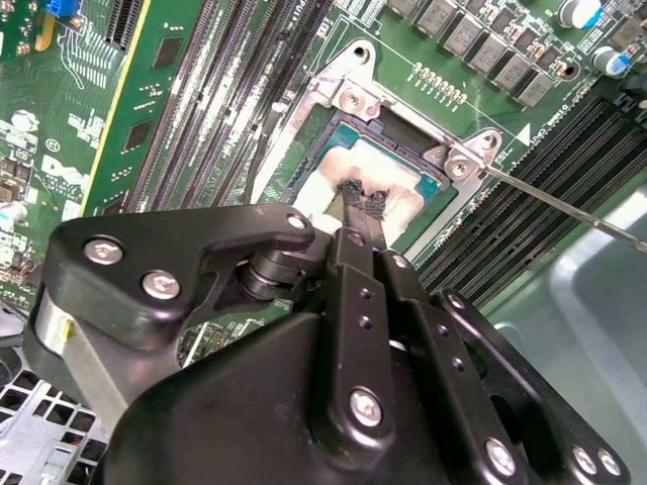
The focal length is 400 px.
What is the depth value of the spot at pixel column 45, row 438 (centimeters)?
22.3 centimeters.
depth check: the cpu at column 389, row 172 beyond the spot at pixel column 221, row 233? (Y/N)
Y.
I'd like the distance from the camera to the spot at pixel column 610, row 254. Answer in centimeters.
15.9 centimeters.
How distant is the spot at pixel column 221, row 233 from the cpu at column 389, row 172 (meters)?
0.075 meters.
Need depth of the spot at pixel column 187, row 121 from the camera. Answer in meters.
0.142 meters.
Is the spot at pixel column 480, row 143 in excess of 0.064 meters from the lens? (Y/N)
Y.
